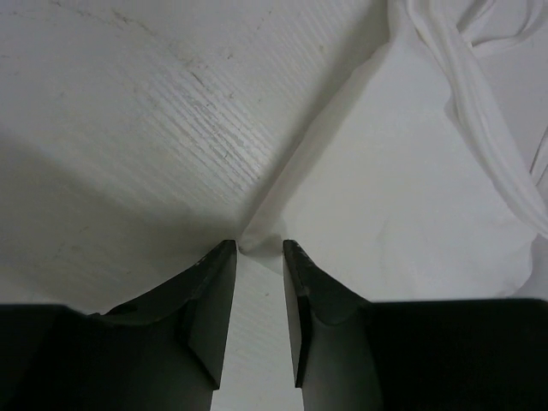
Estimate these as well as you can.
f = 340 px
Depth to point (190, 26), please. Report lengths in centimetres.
11.8 cm

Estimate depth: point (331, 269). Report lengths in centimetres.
19.5 cm

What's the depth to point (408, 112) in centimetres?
19.3 cm

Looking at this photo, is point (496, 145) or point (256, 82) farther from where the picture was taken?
point (496, 145)

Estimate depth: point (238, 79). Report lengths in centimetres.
13.3 cm

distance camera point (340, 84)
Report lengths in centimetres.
16.1 cm

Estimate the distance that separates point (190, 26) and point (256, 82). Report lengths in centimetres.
3.3 cm

